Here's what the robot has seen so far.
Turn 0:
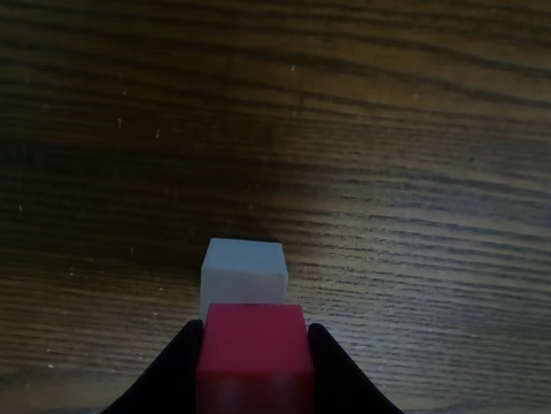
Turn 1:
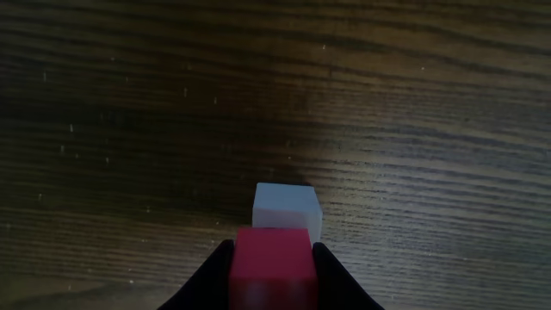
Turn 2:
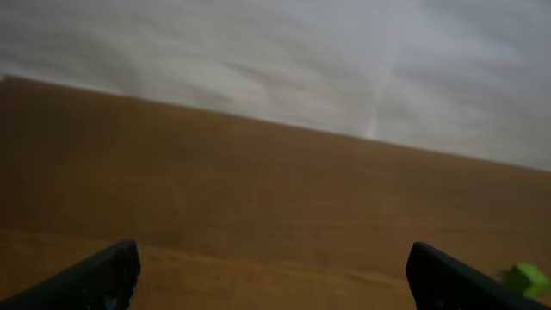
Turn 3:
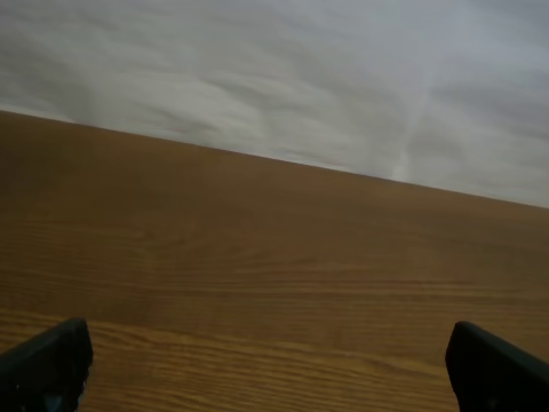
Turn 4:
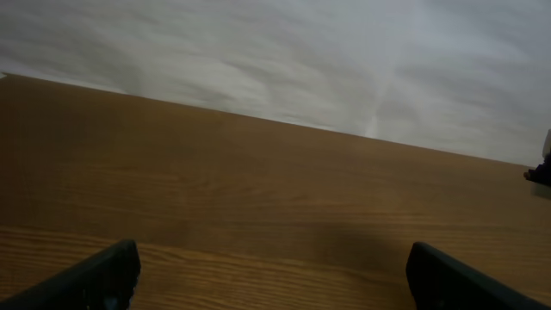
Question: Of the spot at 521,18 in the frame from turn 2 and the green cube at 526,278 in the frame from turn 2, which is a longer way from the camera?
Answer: Between the spot at 521,18 in the frame from turn 2 and the green cube at 526,278 in the frame from turn 2, the one lying at greater depth is the spot at 521,18 in the frame from turn 2.

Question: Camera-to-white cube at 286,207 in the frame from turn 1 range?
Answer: The range from the camera to the white cube at 286,207 in the frame from turn 1 is 10.5cm.

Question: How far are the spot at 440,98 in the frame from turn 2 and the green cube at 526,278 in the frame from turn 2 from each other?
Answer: A string stretched from the spot at 440,98 in the frame from turn 2 to the green cube at 526,278 in the frame from turn 2 would measure 39.9cm.

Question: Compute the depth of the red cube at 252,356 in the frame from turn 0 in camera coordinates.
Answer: Looking through the camera, the red cube at 252,356 in the frame from turn 0 is about 8.0cm away.

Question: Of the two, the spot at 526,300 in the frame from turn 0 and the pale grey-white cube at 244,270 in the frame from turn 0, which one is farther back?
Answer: Seen from the camera, of the spot at 526,300 in the frame from turn 0 and the pale grey-white cube at 244,270 in the frame from turn 0 the further one is the spot at 526,300 in the frame from turn 0.

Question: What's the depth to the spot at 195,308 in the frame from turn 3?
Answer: The camera sees the spot at 195,308 in the frame from turn 3 at a depth of 32.5cm.

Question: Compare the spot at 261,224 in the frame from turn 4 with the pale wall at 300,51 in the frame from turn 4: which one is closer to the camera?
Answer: Of the spot at 261,224 in the frame from turn 4 and the pale wall at 300,51 in the frame from turn 4, the one in front from the camera's view is the spot at 261,224 in the frame from turn 4.

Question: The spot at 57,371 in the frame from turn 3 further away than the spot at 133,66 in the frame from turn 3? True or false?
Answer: false

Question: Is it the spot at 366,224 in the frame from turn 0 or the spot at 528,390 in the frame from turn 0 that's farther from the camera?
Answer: Of the pair the spot at 366,224 in the frame from turn 0 and the spot at 528,390 in the frame from turn 0, the one farther out is the spot at 528,390 in the frame from turn 0.

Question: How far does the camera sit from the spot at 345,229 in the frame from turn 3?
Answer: Seen from the camera, the spot at 345,229 in the frame from turn 3 lies at a depth of 49.3cm.

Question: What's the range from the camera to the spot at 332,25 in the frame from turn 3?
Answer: The spot at 332,25 in the frame from turn 3 lies at roughly 54.0cm from the camera.

